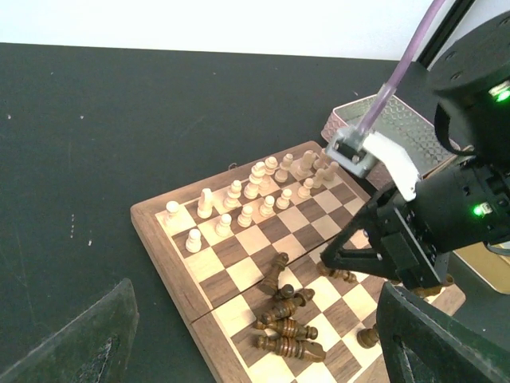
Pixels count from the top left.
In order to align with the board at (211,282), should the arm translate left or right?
Left.
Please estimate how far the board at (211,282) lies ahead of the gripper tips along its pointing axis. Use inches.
6.6 in.
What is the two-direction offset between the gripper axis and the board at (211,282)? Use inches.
1.9 in to the left and 5.5 in down.
